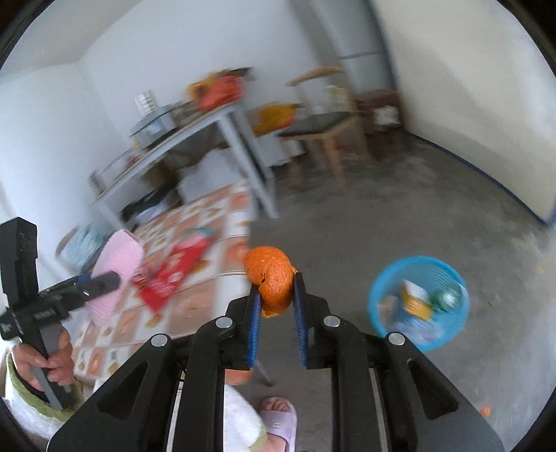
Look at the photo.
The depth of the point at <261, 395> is 55.3 centimetres.
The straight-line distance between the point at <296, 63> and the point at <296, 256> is 202.2 centimetres.
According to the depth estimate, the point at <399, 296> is 47.4 centimetres from the camera.
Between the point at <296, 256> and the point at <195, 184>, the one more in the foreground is the point at <296, 256>.
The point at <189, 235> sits 47.7 centimetres from the camera.
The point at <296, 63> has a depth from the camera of 175.3 centimetres.
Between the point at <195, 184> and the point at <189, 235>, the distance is 121.4 centimetres.
